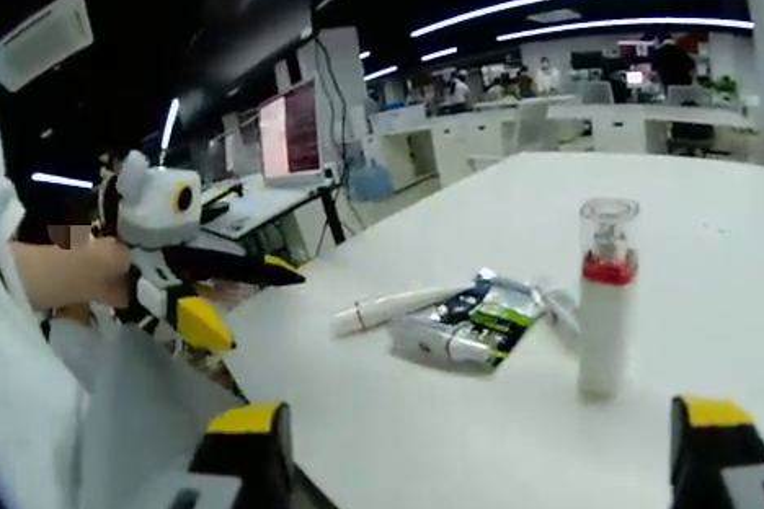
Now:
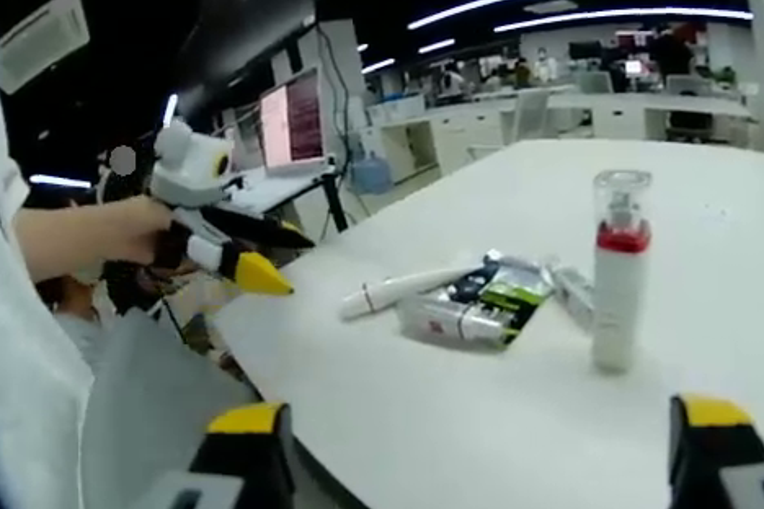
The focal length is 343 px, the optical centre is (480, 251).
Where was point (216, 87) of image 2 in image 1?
[217, 94]
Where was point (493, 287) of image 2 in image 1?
[484, 308]
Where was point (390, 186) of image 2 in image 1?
[390, 195]
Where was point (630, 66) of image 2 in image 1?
[632, 76]
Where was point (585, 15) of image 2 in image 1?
[587, 24]
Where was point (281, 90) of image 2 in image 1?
[279, 101]
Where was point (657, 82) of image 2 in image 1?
[658, 92]
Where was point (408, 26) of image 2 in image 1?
[411, 34]
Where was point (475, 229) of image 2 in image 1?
[469, 245]
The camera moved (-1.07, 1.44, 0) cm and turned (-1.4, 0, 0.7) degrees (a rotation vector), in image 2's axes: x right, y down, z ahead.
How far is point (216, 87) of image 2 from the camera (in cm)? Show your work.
Same point in image 1: (217, 94)
Lens distortion: too large to triangulate
Depth: about 68.4 cm
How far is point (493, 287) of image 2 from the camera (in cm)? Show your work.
Same point in image 1: (484, 308)
Lens distortion: small
Without the rotation = (484, 308) rotated by (1.4, 0, -0.7) degrees = (485, 299)
Parallax in y = 299 - 287 = 12 px
Pixels from centre = 299 - 251 = 48 px
Depth = (focal length * move down - pixels from centre * move ahead) / parallax = (343 * 1.44 - 48 * 0) / 12 = (493.92 - 0) / 12 = 493.92 / 12 = 41.2 cm
